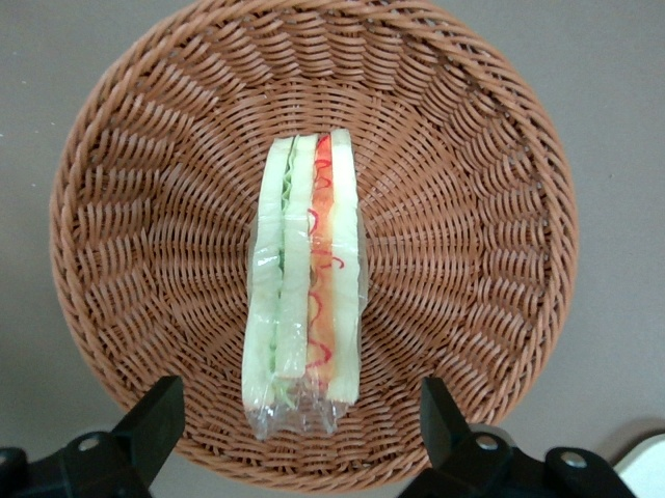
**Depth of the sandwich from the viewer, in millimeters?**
172 mm

